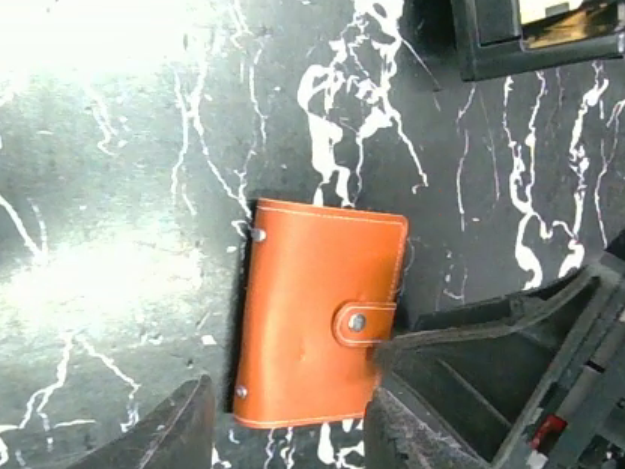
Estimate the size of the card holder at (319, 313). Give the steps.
Actual span ≈ 10.5 cm
Edges: (306, 425), (333, 207)
Apparent span = √((333 − 306)² + (425 − 207)²) = 220 px
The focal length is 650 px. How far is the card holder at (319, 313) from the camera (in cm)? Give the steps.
Depth = focal length × actual span / apparent span = 650 × 10.5 / 220 = 31.0 cm
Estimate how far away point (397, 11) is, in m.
0.304
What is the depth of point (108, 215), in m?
0.261
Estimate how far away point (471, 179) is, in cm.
35.6
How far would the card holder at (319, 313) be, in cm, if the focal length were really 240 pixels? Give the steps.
Depth = focal length × actual span / apparent span = 240 × 10.5 / 220 = 11.5 cm
